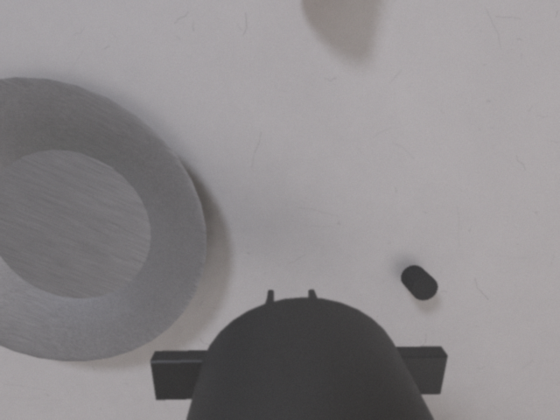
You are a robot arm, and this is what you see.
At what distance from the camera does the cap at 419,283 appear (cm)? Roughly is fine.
20 centimeters.

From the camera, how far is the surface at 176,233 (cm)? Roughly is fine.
19 centimeters.

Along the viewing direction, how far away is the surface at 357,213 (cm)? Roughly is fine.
21 centimeters.

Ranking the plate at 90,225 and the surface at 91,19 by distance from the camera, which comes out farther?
The plate at 90,225.

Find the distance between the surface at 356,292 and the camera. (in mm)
222 millimeters.

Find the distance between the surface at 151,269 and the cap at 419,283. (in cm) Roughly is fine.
17 centimeters.

